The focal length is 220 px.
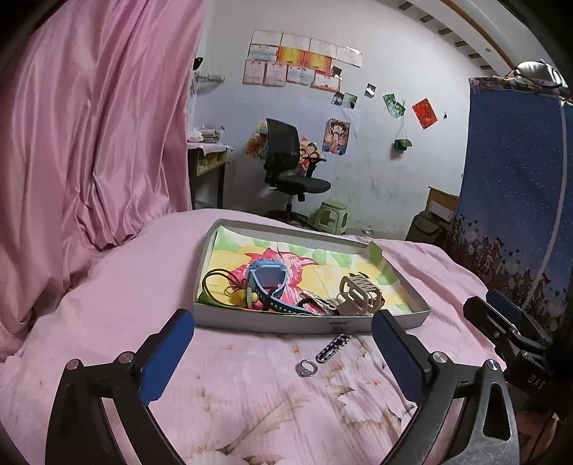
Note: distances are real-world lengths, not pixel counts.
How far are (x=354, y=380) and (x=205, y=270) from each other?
0.233 meters

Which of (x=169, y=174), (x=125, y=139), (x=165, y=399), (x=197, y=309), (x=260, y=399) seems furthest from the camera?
(x=169, y=174)

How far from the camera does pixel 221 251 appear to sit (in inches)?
14.27

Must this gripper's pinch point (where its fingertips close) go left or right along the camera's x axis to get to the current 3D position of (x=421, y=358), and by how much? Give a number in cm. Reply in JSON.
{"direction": "right", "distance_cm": 5.1}

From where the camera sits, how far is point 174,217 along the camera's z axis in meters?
0.495

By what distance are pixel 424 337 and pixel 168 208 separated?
936 mm

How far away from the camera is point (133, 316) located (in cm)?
19.4

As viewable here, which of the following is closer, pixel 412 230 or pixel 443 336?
pixel 443 336

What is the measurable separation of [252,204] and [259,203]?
71 mm

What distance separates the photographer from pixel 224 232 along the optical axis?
40.6cm

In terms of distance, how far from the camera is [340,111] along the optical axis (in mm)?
1808

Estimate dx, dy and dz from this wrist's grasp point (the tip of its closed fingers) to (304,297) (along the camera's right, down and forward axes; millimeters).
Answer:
(30, 34, 178)

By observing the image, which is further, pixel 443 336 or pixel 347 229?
pixel 347 229

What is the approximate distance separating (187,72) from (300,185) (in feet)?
3.644

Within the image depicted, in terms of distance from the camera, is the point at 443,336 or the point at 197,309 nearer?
the point at 197,309

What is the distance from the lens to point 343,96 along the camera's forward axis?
68.50 inches

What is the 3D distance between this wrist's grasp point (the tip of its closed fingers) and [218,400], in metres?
0.100

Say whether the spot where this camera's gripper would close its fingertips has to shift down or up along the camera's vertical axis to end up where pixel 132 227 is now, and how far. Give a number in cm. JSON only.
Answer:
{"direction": "up", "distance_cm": 10.3}

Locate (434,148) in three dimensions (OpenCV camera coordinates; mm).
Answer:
(1838, -1219, 2009)

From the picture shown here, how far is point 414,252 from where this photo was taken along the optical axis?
0.580 metres

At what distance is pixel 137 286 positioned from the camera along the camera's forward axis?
0.242 metres

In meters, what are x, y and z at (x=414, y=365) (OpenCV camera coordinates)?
(0.047, 0.042, 0.061)

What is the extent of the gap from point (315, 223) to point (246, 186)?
75.0 cm

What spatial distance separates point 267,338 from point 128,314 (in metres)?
0.162

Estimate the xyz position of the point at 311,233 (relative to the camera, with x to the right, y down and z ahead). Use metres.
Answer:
(0.060, -0.033, 0.467)

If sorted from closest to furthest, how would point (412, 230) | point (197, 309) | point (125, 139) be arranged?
point (197, 309), point (125, 139), point (412, 230)

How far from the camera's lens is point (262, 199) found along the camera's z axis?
83.39 inches
